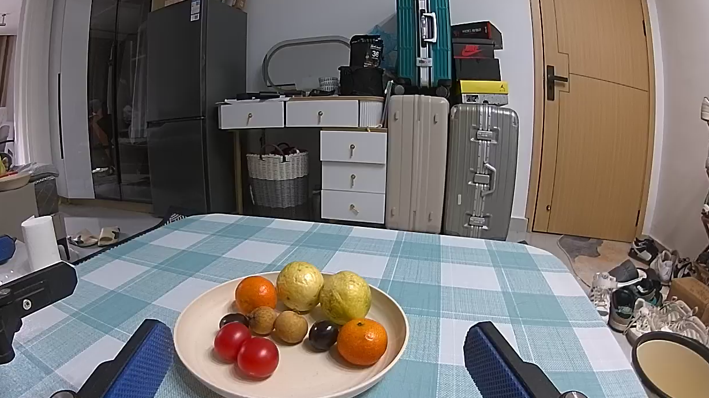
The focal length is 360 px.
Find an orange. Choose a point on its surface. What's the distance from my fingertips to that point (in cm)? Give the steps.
Where the fingertips would meet: at (322, 325), depth ~ 12.9 cm
Orange: at (361, 339), depth ~ 25.5 cm
Ahead = object depth - fingertip depth = 25.5 - 12.9 = 12.6 cm
Right of the fingertips ~ 3.0 cm
Down from the fingertips ~ 4.7 cm
Total distance = sqrt(ahead**2 + right**2 + down**2) = sqrt(12.6**2 + 3.0**2 + 4.7**2) = 13.8 cm
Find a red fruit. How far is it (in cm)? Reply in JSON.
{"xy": [233, 334], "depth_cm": 26.6}
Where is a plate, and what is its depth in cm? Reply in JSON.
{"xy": [310, 378], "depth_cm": 25.2}
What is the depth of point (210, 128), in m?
1.985
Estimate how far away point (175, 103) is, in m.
1.974
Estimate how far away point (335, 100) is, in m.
1.708
